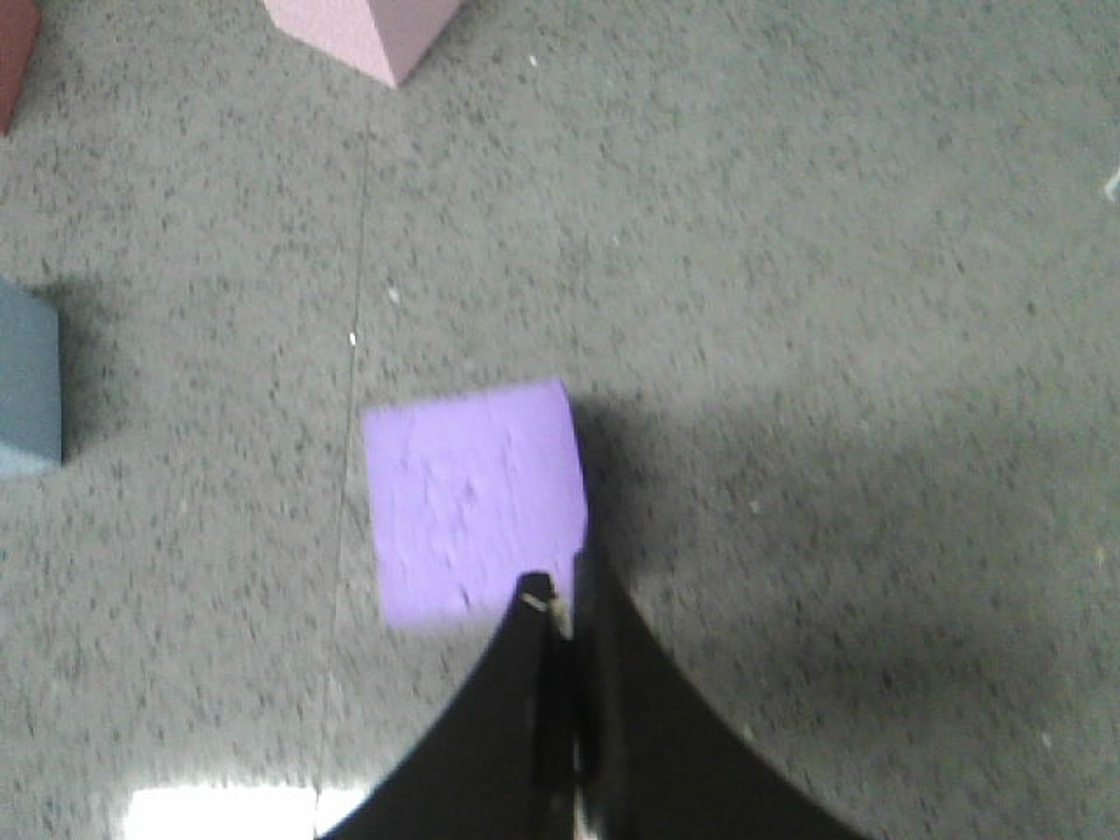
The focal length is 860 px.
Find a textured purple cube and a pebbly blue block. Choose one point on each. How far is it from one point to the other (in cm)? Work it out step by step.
Textured purple cube: at (476, 476), depth ≈ 23.5 cm
Pebbly blue block: at (28, 322), depth ≈ 29.9 cm
Offset across the image ≈ 16.6 cm
Depth offset = 29.9 - 23.5 = 6.4 cm
Straight-line distance = √(offset across the image² + depth offset²) = √(16.6² + 6.4²) = 17.8 cm
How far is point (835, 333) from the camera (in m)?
0.304
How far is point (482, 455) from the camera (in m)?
0.236
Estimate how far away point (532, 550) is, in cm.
22.8
